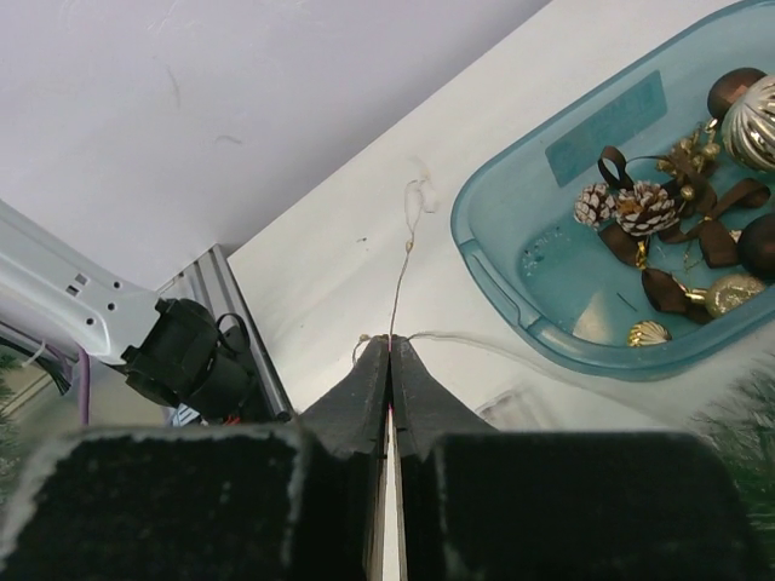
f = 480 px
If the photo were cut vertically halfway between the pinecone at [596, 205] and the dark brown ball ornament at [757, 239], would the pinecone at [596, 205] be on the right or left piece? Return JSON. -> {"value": "left"}
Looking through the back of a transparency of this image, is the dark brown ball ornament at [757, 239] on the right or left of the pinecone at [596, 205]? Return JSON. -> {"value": "left"}
